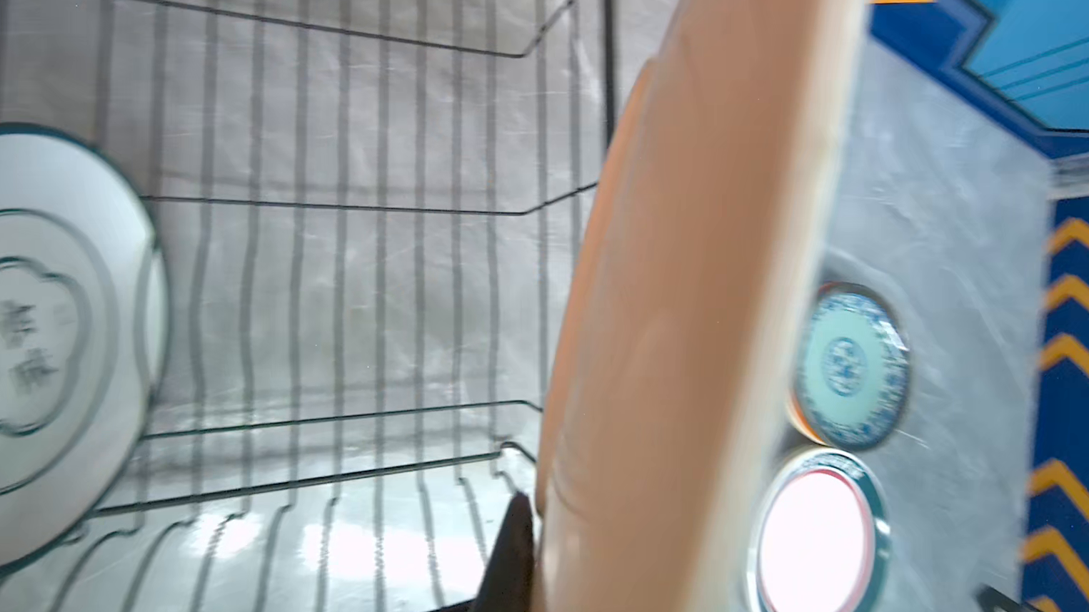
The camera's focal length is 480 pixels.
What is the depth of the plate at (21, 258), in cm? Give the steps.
Real size ≈ 18.1 cm
Opposite edges: (24, 126), (24, 562)
Size in pixels = 562 − 126 = 436 px
Distance = focal length × real size ÷ size in pixels = 480 × 18.1 ÷ 436 = 19.9 cm
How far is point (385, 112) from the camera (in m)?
0.36
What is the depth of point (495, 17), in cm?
39.6
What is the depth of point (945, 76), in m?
0.62
